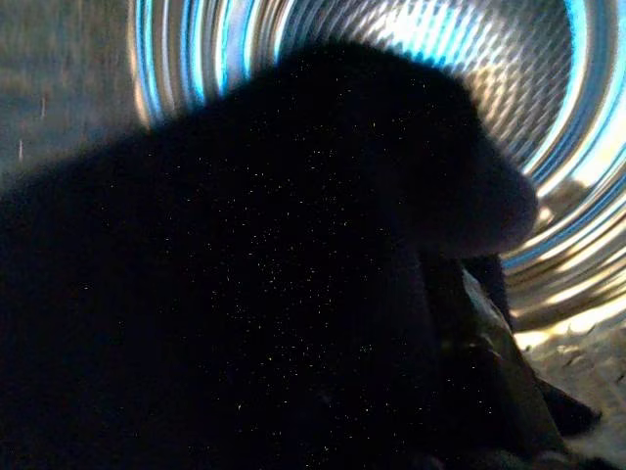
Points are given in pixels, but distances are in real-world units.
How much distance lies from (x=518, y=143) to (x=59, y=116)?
45.8cm

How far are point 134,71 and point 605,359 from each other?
1.664ft

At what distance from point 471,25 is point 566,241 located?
0.236m

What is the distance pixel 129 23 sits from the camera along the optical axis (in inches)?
15.15

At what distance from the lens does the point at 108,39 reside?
0.377 m

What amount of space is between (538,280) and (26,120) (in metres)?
0.513

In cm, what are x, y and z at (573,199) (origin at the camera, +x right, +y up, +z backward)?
(26.7, 3.0, -40.2)

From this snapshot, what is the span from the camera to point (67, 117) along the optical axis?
36.9cm

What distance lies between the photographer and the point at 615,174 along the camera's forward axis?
1.274 ft

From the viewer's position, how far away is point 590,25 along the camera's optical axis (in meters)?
0.370

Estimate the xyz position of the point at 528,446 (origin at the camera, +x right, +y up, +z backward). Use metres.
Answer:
(0.041, -0.041, -0.074)

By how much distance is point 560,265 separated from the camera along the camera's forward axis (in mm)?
395

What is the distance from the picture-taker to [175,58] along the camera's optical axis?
409mm

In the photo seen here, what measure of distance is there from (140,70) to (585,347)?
0.495 m

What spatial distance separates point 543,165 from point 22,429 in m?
0.463

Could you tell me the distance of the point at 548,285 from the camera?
1.295ft

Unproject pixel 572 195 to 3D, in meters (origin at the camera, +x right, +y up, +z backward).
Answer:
(0.266, 0.034, -0.402)

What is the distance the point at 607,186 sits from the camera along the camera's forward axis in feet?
1.279
